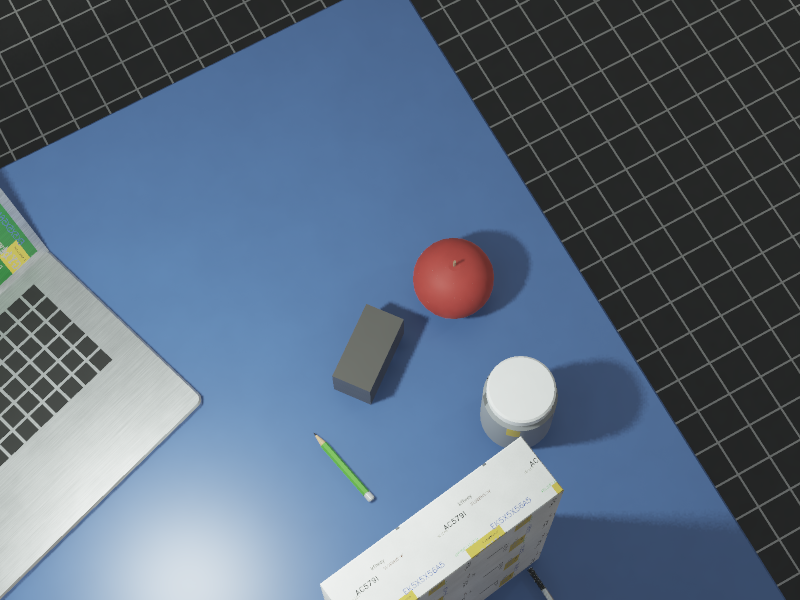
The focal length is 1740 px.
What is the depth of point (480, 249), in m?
1.653
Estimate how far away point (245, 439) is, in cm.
164.8
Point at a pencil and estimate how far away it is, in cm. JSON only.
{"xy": [345, 469], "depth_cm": 163.1}
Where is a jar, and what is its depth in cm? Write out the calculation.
Pixel: (518, 401)
Endpoints: (482, 397), (555, 407)
Size in the image = √((555 - 482)² + (407 - 397)²) = 74 px
Physical size ≈ 6.6 cm
Depth = focal length · physical size / size in the image = 1740 · 6.6 / 74 = 155.2 cm
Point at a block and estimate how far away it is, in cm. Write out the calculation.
Pixel: (368, 354)
Endpoints: (349, 395), (387, 313)
Size in the image = √((387 - 349)² + (395 - 313)²) = 90 px
Physical size ≈ 8.6 cm
Depth = focal length · physical size / size in the image = 1740 · 8.6 / 90 = 166.3 cm
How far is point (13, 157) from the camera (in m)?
2.507
